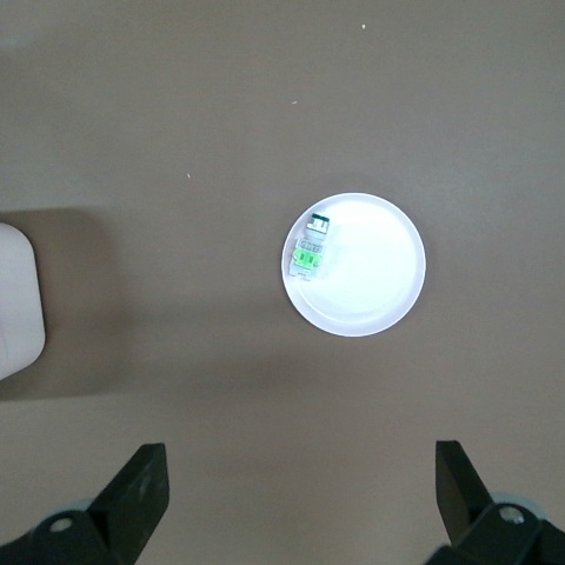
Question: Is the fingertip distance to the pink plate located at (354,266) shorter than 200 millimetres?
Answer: No.

